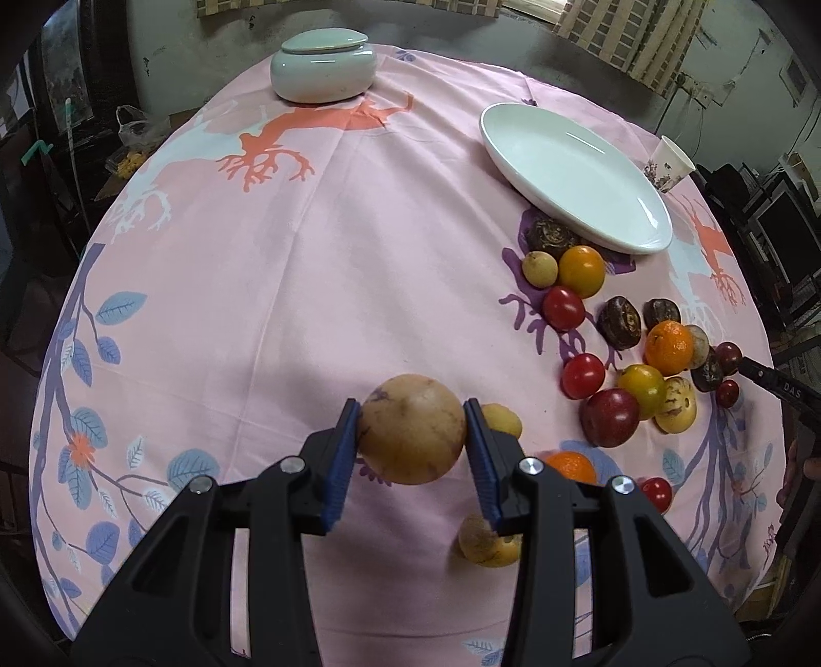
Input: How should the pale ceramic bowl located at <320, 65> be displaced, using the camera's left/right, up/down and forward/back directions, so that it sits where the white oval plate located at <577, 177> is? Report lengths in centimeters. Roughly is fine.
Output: right: 30 / down: 12 / forward: 5
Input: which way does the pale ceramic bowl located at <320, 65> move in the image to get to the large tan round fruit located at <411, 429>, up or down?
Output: down
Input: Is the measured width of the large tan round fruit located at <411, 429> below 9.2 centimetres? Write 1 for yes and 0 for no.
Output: 1
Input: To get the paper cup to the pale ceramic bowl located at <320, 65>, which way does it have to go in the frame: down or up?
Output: up
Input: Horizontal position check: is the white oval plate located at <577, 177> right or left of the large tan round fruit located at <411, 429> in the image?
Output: right
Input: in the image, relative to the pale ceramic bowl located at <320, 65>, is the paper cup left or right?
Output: right
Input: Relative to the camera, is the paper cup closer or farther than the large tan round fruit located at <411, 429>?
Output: farther
